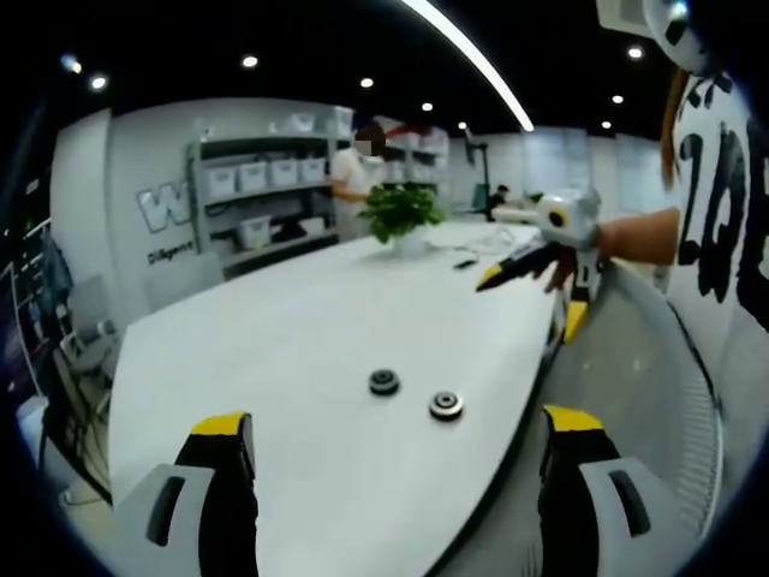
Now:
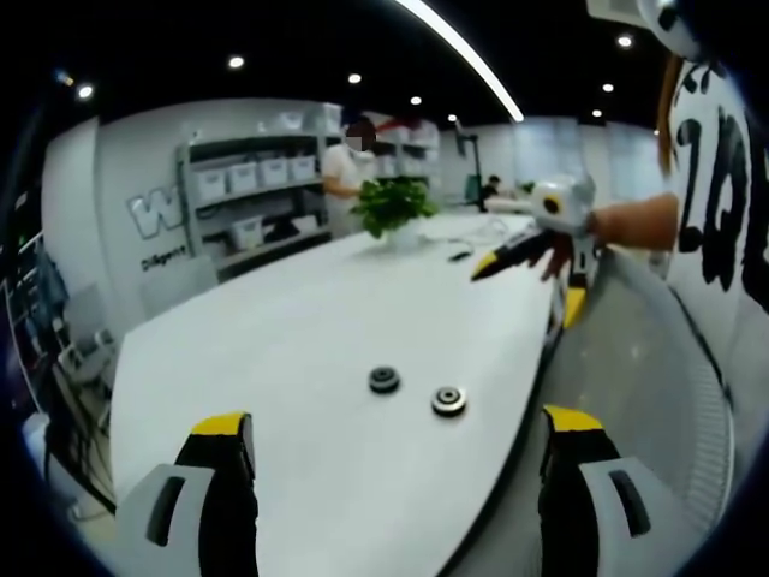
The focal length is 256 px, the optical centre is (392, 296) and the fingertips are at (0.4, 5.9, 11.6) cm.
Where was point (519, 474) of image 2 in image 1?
[514, 476]
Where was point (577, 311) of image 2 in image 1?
[578, 324]
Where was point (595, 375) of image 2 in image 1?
[594, 386]
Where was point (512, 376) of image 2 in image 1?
[511, 384]
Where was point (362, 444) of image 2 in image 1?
[360, 444]
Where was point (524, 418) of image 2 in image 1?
[520, 426]
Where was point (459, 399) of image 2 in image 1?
[456, 404]
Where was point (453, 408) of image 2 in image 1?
[450, 412]
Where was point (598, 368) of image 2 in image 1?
[598, 379]
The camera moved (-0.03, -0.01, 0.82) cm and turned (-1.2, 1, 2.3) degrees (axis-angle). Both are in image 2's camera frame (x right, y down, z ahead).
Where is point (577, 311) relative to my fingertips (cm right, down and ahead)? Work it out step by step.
In image 1: (578, 324)
Lens distortion: too large to triangulate
Estimated depth ≈ 22.5 cm
Right of the camera ≈ 20.0 cm
Down from the camera ≈ 1.7 cm
From the fingertips = (right, down, depth) - fingertips = (20.0, 1.7, 22.5) - (0.4, 5.9, 11.6) = (19.6, -4.2, 10.9) cm
Would the fingertips close on that exact spot? no
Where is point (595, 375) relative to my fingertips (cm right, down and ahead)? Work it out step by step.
In image 1: (594, 386)
Lens distortion: too large to triangulate
Estimated depth ≈ 22.1 cm
Right of the camera ≈ 23.9 cm
Down from the camera ≈ 9.3 cm
From the fingertips = (right, down, depth) - fingertips = (23.9, 9.3, 22.1) - (0.4, 5.9, 11.6) = (23.5, 3.4, 10.5) cm
Would the fingertips close on that exact spot? no
